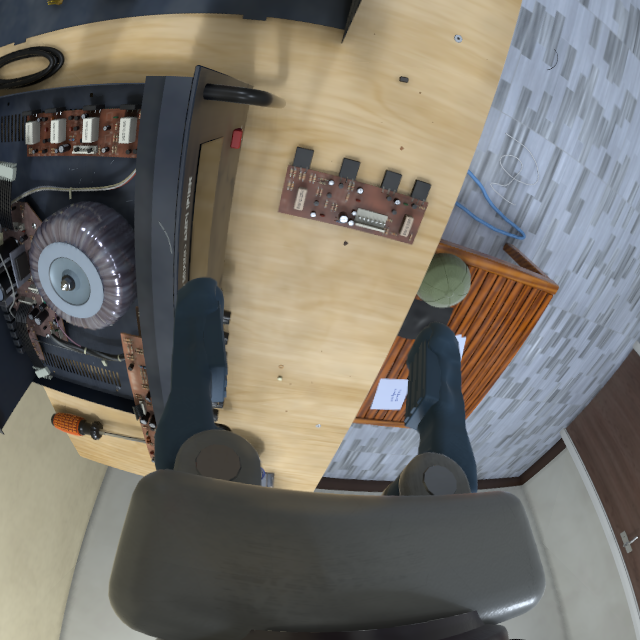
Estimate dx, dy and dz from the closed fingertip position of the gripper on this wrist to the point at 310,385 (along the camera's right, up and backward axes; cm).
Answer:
(-1.3, -8.6, -31.1)

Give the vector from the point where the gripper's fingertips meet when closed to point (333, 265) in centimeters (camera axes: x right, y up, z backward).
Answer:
(1.3, 5.6, -20.8)

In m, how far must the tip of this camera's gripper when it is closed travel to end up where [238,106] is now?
0.179

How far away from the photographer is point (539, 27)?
0.590m

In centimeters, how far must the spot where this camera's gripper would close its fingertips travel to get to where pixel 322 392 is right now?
33.5

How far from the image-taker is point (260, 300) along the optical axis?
1.163 feet

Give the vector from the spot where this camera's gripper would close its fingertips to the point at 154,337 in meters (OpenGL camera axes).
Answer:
(-0.109, -0.010, -0.074)

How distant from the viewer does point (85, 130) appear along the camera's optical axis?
20.6 cm

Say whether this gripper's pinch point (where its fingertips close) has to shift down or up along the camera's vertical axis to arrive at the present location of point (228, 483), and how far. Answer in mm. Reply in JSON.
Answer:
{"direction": "down", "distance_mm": 24}

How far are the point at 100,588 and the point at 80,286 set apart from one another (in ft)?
6.111

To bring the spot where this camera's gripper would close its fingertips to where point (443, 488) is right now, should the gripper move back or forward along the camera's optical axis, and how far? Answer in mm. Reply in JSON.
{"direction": "back", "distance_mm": 57}

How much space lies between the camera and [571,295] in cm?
120.5

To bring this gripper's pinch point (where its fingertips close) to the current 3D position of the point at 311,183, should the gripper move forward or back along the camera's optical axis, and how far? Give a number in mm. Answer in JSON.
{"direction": "forward", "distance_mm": 155}

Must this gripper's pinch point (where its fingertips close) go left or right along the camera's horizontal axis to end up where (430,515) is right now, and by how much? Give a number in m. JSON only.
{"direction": "right", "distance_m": 0.017}

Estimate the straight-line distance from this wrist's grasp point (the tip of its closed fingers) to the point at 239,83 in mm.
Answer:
176

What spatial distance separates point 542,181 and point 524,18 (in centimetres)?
59.0

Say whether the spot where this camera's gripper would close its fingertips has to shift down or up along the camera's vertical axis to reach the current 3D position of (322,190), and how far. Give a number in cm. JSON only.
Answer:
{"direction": "up", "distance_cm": 11.7}

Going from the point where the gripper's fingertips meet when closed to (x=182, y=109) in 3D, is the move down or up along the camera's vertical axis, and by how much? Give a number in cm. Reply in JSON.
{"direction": "up", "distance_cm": 9.5}

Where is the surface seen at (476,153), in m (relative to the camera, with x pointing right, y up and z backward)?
(0.502, 0.535, -0.885)

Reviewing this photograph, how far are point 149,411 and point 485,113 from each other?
0.433 metres
